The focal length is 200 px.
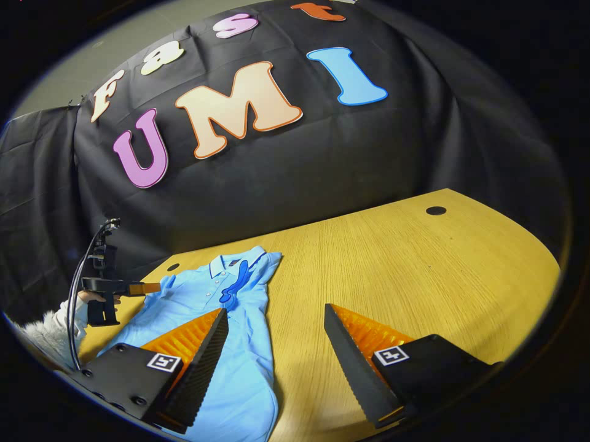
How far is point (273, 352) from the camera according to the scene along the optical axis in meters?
0.195

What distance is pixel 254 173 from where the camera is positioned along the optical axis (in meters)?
0.572

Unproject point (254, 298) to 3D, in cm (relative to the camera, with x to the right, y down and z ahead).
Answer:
(-6.5, 14.9, 30.5)

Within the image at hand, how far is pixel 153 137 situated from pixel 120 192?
31.9cm

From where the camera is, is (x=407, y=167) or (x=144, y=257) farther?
(x=144, y=257)

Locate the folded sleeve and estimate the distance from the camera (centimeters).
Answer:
(240, 280), 36.0 centimeters

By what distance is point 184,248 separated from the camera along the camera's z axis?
69.2 cm

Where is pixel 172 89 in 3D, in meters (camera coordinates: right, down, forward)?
(-0.419, -0.549, 0.452)

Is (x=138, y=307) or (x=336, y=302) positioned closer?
(x=336, y=302)

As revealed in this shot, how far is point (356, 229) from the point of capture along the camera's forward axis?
478 millimetres

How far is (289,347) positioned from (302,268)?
19.6 centimetres

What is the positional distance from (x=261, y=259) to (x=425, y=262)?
1.056 ft

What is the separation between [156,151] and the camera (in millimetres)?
531

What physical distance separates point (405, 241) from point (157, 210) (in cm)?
79.9

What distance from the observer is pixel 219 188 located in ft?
1.953

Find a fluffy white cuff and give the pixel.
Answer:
[47,331]

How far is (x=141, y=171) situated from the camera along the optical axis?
1.821 ft

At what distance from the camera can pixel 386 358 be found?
0.061 meters

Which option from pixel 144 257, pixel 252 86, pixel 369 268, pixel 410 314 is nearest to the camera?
pixel 410 314
